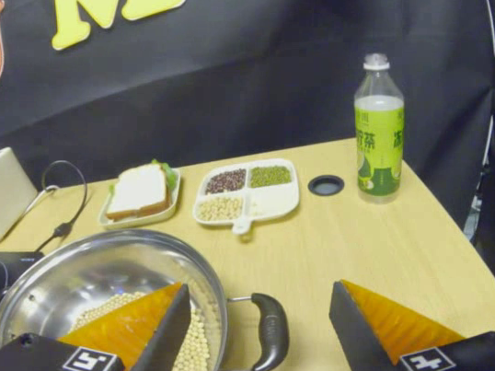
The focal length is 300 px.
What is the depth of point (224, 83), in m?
0.639
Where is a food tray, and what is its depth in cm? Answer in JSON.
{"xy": [269, 201], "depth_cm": 42.6}
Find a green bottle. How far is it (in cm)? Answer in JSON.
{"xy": [379, 110], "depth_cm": 31.1}
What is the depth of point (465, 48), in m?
0.531
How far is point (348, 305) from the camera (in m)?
0.116
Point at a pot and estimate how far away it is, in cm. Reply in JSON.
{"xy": [130, 260], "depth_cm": 30.9}
